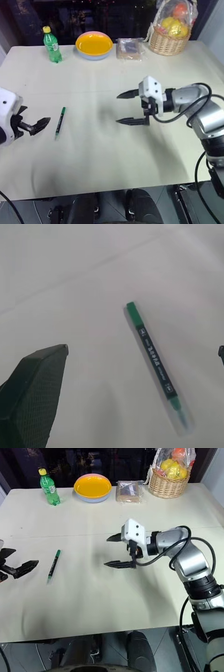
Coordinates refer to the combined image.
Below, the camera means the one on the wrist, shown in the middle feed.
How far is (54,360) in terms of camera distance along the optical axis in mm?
87

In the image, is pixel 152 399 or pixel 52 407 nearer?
pixel 52 407

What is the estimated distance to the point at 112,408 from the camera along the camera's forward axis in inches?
7.91

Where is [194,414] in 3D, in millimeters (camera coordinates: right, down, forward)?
(70, 67, 184)

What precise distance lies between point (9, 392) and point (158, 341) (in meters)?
0.181

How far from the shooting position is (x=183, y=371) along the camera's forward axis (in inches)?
8.15

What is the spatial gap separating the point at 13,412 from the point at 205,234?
0.317 meters

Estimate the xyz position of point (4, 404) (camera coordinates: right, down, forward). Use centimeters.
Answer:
(-2.8, 1.8, 6.0)

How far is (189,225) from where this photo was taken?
0.997 feet

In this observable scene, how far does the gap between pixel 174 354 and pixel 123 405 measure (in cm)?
6.9

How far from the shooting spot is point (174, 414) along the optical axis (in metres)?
0.190

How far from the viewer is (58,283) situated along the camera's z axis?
0.299m

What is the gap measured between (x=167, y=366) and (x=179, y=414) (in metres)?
0.046

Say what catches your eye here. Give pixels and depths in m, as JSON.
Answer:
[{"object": "green cap", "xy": [133, 312], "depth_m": 0.248}, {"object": "thin dark marker", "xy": [156, 364], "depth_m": 0.215}]

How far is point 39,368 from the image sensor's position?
0.236ft

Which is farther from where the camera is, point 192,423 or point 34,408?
point 192,423

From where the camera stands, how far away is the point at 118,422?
0.637 feet

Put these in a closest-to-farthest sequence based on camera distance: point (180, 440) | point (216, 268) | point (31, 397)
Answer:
1. point (31, 397)
2. point (180, 440)
3. point (216, 268)
